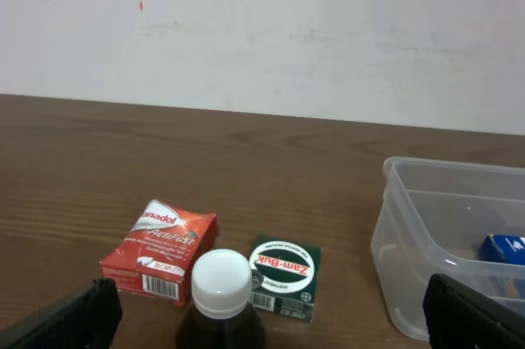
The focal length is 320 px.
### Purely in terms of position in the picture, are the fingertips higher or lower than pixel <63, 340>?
Higher.

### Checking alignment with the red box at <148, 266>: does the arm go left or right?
Left.

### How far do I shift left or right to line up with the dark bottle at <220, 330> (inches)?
Left: 0.8 in.

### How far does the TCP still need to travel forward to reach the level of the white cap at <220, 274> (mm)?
51 mm.

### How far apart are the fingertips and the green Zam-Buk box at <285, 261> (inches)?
7.4 in.

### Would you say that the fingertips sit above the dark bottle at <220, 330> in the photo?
Yes.

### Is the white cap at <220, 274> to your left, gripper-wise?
Yes.

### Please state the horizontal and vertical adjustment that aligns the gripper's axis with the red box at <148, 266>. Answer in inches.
Left: 3.6 in and down: 4.0 in.

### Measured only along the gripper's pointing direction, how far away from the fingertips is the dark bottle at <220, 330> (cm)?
4.3 cm.

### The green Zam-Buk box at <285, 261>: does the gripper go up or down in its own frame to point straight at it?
Down.

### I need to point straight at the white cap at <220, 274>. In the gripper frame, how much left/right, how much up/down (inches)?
Left: 0.8 in and down: 1.6 in.

